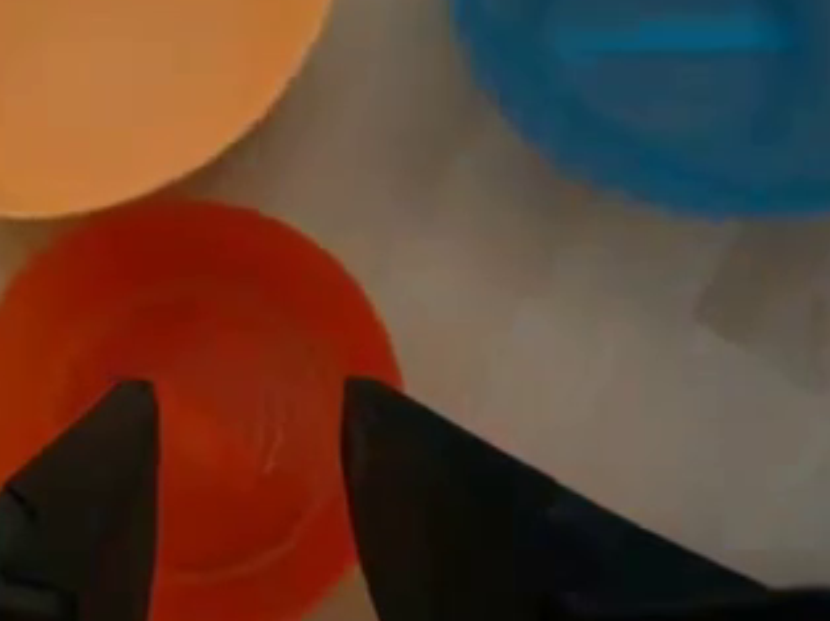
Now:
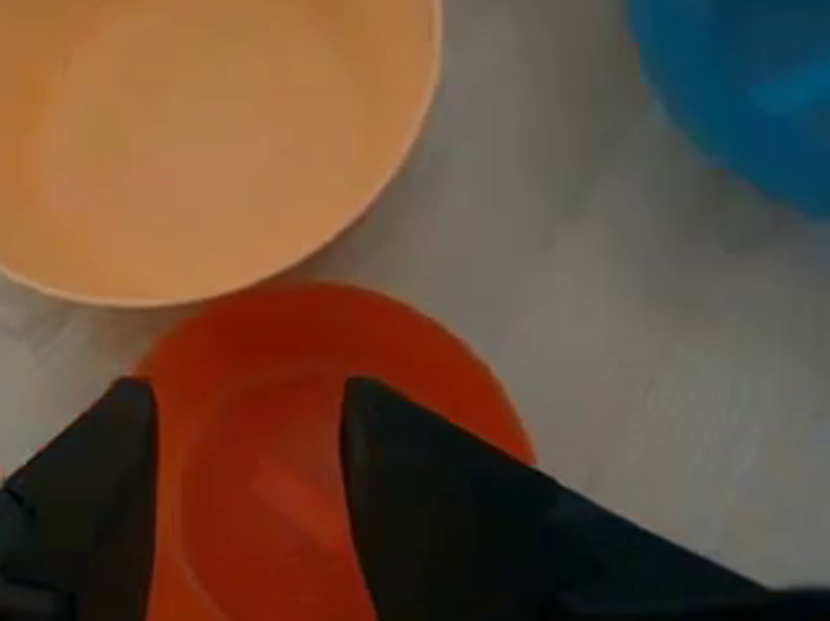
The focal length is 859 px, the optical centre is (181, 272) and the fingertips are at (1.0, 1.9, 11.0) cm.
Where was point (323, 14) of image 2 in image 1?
out of view
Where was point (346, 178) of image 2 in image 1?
[235, 94]
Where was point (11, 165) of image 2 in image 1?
out of view
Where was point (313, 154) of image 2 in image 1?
[203, 72]
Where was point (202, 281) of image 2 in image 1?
[88, 193]
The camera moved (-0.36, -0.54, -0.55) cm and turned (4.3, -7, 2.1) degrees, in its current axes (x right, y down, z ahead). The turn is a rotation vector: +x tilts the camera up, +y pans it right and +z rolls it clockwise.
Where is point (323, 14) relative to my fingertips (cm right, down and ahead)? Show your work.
Match in image 1: out of view, so can't triangulate
Depth by eye ≈ 29.8 cm
Right of the camera = (x - centre x) * depth / focal length = (323 - 181) * 29.8 / 859 = 4.9 cm
Down from the camera = (y - centre y) * depth / focal length = (14 - 272) * 29.8 / 859 = -9.0 cm
From the fingertips = (right, down, depth) - fingertips = (4.9, -9.0, 29.8) - (1.0, 1.9, 11.0) = (3.9, -10.9, 18.8) cm
Would the fingertips close on that exact spot? no
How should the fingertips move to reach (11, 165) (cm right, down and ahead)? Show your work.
Match in image 1: out of view, so can't triangulate
Depth by eye ≈ 30.1 cm
Right of the camera = (x - centre x) * depth / focal length = (11 - 181) * 30.1 / 859 = -6.0 cm
Down from the camera = (y - centre y) * depth / focal length = (165 - 272) * 30.1 / 859 = -3.7 cm
From the fingertips = (right, down, depth) - fingertips = (-6.0, -3.7, 30.1) - (1.0, 1.9, 11.0) = (-7.0, -5.6, 19.1) cm
Would the fingertips close on that exact spot? no
